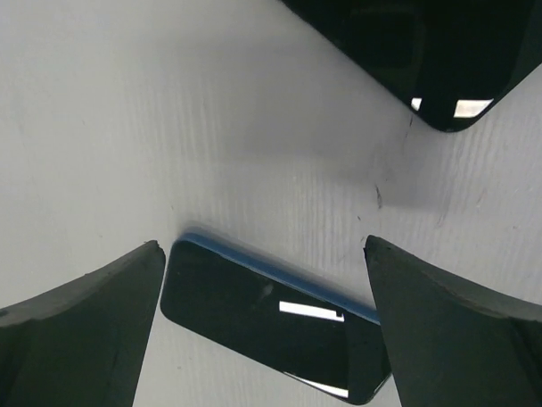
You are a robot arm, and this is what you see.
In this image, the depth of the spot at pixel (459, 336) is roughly 78 millimeters.
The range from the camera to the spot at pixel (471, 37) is 132 millimeters.
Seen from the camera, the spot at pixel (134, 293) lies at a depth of 116 millimeters.
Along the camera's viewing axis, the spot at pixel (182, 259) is 214 millimeters out.
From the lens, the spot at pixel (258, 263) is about 205 millimeters away.
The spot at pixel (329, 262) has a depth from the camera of 195 millimeters.
